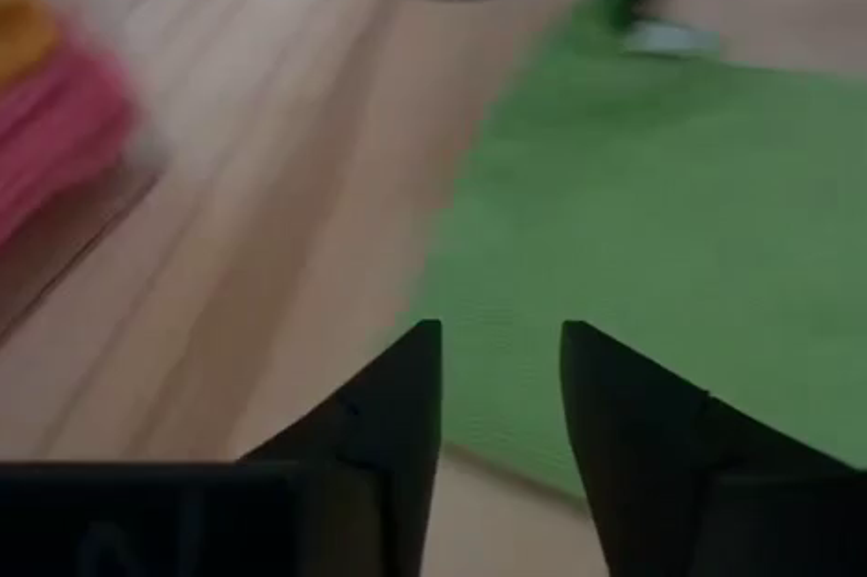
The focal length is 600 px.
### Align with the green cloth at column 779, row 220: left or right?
Right.

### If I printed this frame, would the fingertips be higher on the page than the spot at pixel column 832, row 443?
Yes.

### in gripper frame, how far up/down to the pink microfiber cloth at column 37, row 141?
Up by 2.6 centimeters.

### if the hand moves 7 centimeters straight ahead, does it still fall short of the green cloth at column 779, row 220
Yes.

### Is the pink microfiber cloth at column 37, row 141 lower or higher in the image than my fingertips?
Higher.

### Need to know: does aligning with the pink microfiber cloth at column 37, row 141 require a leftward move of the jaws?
Yes.

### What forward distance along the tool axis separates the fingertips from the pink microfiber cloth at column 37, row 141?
7.9 centimeters.

